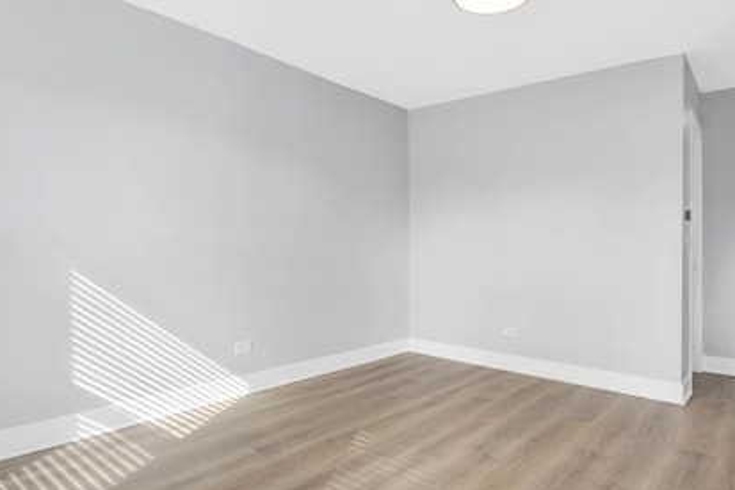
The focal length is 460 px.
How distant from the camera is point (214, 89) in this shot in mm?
3403

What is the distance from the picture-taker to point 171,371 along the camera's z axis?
3.15 m

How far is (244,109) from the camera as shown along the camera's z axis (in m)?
3.59

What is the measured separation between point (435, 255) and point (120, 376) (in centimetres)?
302

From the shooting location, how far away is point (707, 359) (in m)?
4.06

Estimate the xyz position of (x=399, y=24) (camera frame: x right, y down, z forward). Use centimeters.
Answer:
(23, -146, 305)

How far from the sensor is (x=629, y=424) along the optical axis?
2847mm

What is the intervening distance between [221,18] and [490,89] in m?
2.44

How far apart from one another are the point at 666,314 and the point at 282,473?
9.57 feet

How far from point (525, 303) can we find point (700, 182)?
1.96 metres

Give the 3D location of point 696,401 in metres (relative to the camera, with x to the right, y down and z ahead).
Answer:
(2.47, 1.17, 3.26)

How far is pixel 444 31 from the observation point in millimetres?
3121

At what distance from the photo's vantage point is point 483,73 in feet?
12.7

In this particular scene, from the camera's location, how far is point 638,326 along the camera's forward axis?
3.43 meters

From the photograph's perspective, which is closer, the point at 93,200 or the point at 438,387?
the point at 93,200

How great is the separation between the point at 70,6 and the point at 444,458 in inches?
131

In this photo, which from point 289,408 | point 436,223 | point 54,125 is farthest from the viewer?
point 436,223

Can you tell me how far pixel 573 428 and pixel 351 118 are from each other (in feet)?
10.6

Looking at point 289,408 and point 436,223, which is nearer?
point 289,408

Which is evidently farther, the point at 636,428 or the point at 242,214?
the point at 242,214

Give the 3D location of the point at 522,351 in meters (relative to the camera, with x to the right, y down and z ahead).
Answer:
(1.43, 0.98, 4.09)

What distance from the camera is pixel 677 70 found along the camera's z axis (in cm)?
325

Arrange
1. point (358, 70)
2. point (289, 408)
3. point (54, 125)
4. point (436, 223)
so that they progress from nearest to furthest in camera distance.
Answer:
point (54, 125) < point (289, 408) < point (358, 70) < point (436, 223)
